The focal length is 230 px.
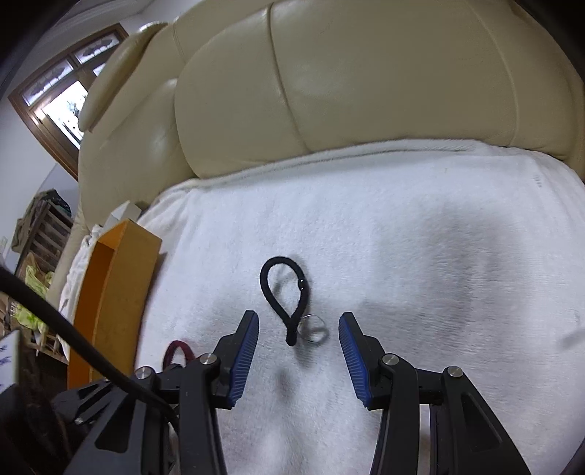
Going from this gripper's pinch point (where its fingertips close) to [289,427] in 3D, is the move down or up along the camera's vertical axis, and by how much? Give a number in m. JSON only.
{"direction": "down", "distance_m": 0.070}

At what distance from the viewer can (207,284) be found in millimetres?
199

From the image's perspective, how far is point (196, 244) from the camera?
0.797 feet

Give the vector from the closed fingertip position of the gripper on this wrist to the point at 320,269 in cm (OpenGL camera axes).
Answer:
(1.6, 2.8, -3.3)

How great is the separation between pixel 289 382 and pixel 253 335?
5.2cm

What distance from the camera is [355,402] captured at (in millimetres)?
108

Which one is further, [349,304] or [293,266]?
[293,266]

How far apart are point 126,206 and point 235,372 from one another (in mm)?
475

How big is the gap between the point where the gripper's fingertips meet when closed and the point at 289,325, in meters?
0.017

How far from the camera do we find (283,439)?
0.108 metres

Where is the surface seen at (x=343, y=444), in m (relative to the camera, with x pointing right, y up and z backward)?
(0.028, -0.109, -0.096)

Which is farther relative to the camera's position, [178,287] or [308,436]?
[178,287]

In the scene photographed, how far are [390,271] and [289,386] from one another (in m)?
0.100

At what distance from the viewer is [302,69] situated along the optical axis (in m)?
0.180

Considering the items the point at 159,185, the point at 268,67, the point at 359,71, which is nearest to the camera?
the point at 359,71

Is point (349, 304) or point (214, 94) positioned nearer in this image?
point (349, 304)

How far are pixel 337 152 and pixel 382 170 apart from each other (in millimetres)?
61

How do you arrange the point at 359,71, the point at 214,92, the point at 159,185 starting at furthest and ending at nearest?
the point at 159,185
the point at 214,92
the point at 359,71

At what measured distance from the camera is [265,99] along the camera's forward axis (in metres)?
0.213

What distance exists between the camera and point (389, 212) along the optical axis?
165 millimetres

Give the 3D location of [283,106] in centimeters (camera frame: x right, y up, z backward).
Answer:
(-1.4, 17.0, -21.1)

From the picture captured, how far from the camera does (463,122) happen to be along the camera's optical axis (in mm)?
157

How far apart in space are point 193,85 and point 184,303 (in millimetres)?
334

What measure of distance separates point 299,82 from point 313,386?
0.276 metres

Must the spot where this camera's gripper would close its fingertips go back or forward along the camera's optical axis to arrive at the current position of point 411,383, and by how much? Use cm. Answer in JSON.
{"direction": "back", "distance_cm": 6.8}

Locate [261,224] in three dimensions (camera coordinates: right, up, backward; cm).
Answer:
(-3.3, 3.2, -21.3)

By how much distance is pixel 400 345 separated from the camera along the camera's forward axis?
0.380 ft
